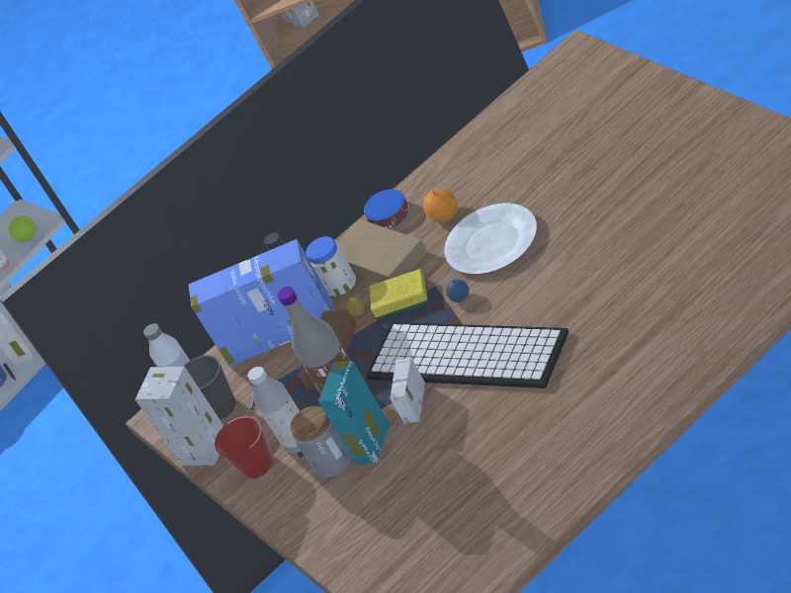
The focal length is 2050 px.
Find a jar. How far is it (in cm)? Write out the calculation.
Pixel: (330, 266)
Edge pixels: (316, 239), (346, 291)
Apparent size = sqrt((346 - 316)^2 + (291 - 239)^2) = 60 px
Physical size: about 11.5 cm
Depth = focal length * physical size / apparent size = 2050 * 11.5 / 60 = 392.9 cm
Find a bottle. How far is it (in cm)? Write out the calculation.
Pixel: (275, 406)
Edge pixels: (264, 417), (292, 400)
Apparent size = sqrt((292 - 264)^2 + (417 - 400)^2) = 33 px
Physical size: about 5.7 cm
Depth = focal length * physical size / apparent size = 2050 * 5.7 / 33 = 354.1 cm
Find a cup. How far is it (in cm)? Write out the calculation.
Pixel: (213, 383)
Edge pixels: (197, 357), (233, 410)
Apparent size = sqrt((233 - 197)^2 + (410 - 357)^2) = 64 px
Physical size: about 11.8 cm
Depth = focal length * physical size / apparent size = 2050 * 11.8 / 64 = 378.0 cm
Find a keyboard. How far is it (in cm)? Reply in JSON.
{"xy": [472, 353], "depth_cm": 363.0}
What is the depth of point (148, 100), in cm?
619.1
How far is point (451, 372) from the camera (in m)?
3.616
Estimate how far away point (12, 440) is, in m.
5.321
